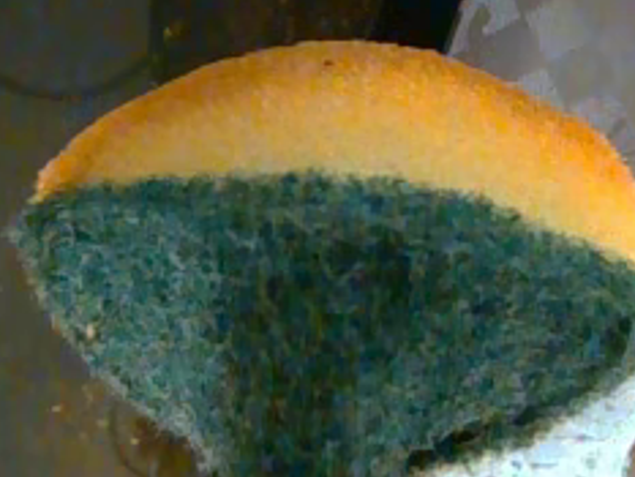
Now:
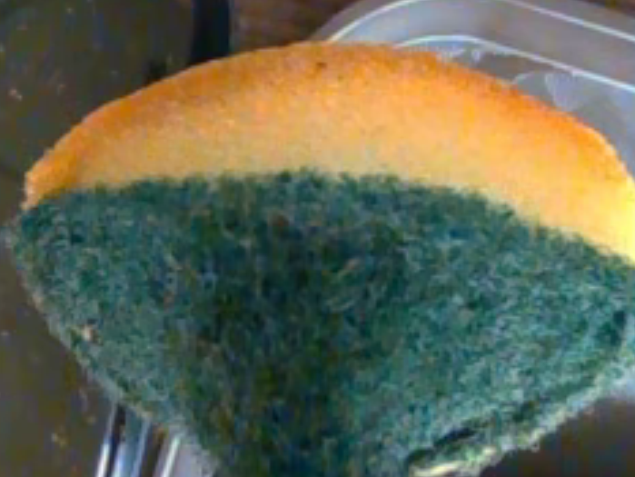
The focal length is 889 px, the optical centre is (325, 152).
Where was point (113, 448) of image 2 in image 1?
hidden
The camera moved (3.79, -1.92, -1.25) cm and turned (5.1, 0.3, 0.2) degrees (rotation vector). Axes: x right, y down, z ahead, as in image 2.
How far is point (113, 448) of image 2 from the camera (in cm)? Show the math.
In image 1: hidden, so can't triangulate
Depth by eye ≈ 22.4 cm
